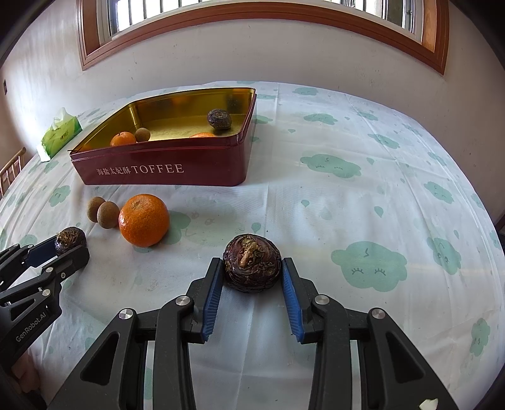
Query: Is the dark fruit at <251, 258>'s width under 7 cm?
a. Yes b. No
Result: a
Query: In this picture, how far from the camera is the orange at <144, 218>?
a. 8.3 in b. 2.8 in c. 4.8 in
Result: c
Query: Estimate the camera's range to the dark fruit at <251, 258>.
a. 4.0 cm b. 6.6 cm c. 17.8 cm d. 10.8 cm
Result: d
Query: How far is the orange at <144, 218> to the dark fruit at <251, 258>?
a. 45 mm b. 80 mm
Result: b
